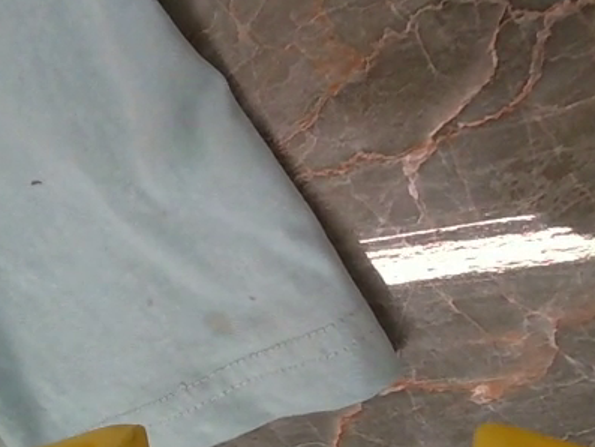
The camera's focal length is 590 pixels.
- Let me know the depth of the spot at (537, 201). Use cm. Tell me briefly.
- Looks like 12.9 cm.
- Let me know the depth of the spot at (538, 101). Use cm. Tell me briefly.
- Looks like 12.0 cm.
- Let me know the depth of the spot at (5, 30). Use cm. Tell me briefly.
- Looks like 15.5 cm.
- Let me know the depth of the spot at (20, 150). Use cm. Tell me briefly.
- Looks like 17.0 cm.
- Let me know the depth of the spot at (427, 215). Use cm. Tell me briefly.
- Looks like 13.8 cm.
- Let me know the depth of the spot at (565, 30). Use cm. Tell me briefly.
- Looks like 11.4 cm.
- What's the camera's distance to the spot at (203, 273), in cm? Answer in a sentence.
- Its depth is about 16.7 cm.
